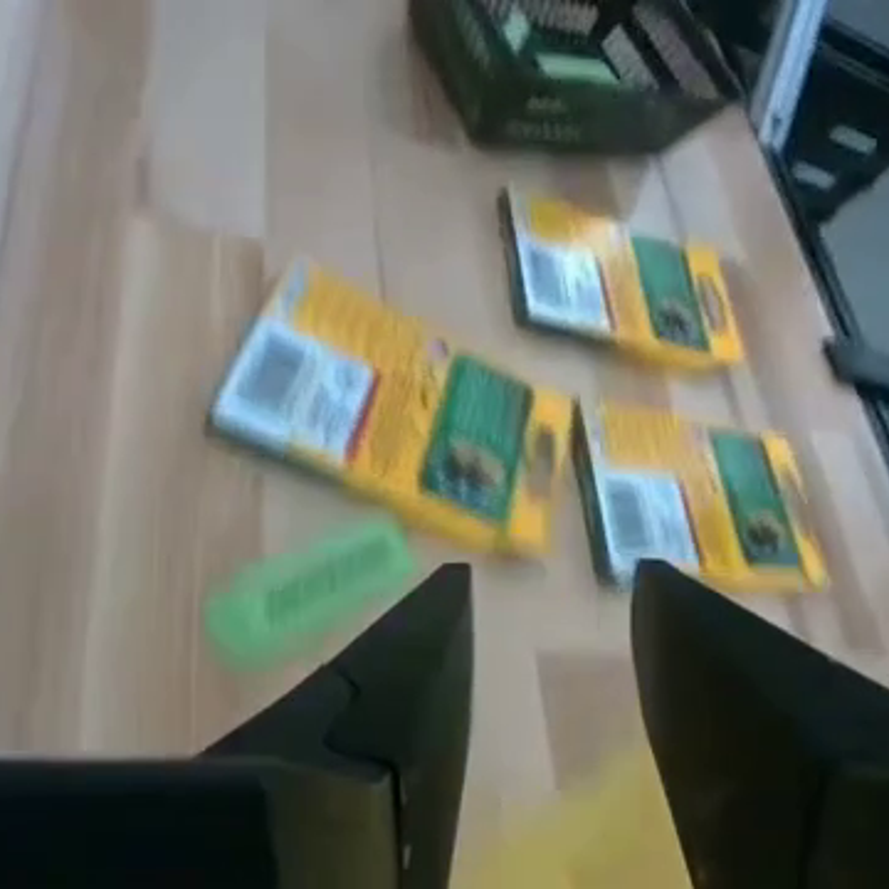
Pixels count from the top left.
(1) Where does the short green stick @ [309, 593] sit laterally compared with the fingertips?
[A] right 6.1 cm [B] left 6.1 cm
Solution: B
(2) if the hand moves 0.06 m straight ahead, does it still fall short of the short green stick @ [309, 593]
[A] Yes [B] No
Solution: A
